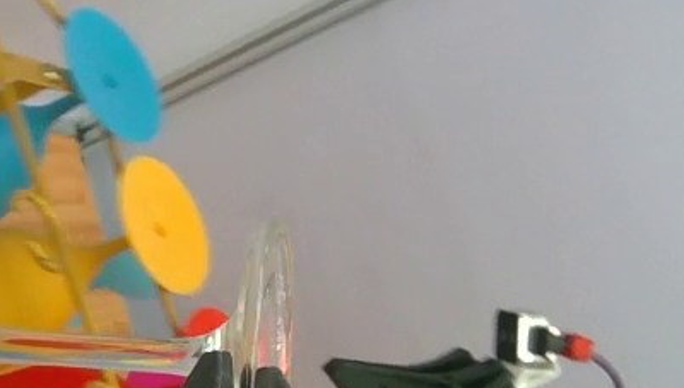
<question>Compared to the spot at pixel [132, 127], how much farther from the lens is the spot at pixel [277, 94]? Reply in plain English.</question>
<answer>0.575m.</answer>
<question>Estimate how far from the lens the spot at pixel [638, 284] is. Reply in plain English.</question>
<answer>It's 0.816m away.</answer>
<question>Camera-to-spot at pixel [146, 55] range? Reply in plain English.</question>
<answer>0.899m.</answer>
<question>Work out how far the spot at pixel [522, 79] is from the camera's viewpoint. Reply in plain English.</question>
<answer>Depth: 0.872m.</answer>
<question>Tell me the distance between the camera and the spot at pixel [375, 228]. Reply in plain English.</question>
<answer>The depth is 0.903m.</answer>
